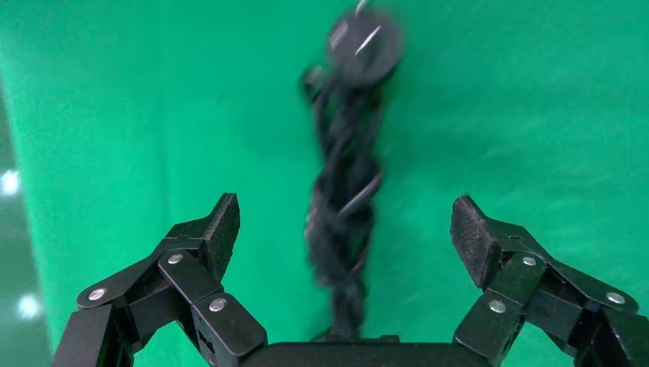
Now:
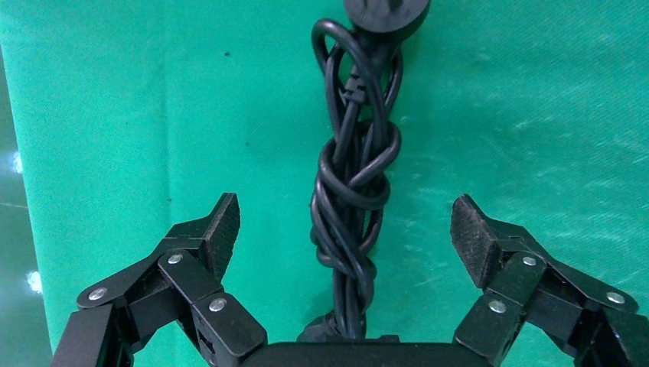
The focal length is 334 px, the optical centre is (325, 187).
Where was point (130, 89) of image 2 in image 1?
[131, 127]
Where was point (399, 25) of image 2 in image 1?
[376, 76]
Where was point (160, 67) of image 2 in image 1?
[159, 107]
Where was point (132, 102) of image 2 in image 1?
[133, 140]
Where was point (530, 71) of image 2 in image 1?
[497, 105]
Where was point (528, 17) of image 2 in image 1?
[492, 59]
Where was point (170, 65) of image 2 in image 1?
[169, 105]
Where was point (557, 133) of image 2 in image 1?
[524, 159]
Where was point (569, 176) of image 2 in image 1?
[538, 196]
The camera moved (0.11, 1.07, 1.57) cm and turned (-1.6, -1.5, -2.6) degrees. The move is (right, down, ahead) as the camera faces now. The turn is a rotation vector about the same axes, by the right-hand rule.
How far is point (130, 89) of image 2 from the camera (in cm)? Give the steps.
Same point in image 1: (131, 127)
Lens distortion: small
Corrected for the turn = (131, 127) rotated by (1.6, 1.5, 2.6) degrees = (145, 110)
Disparity in y = 110 − 89 = 21 px
Pixels from centre = 110 − 187 = -77 px
Depth = (focal length × move down − pixels from centre × move ahead) ÷ disparity = (334 × 1.07 − (-77) × 1.57) ÷ 21 = (357.38 − (-120.89)) ÷ 21 = 478.27 ÷ 21 = 22.8 cm
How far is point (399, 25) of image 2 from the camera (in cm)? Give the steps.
Same point in image 1: (376, 76)
Lens distortion: small
Corrected for the turn = (376, 76) rotated by (1.6, 1.5, 2.6) degrees = (391, 68)
Disparity in y = 68 − 25 = 43 px
Pixels from centre = 68 − 187 = -119 px
Depth = (focal length × move down − pixels from centre × move ahead) ÷ disparity = (334 × 1.07 − (-119) × 1.57) ÷ 43 = (357.38 − (-186.83)) ÷ 43 = 544.21 ÷ 43 = 12.7 cm
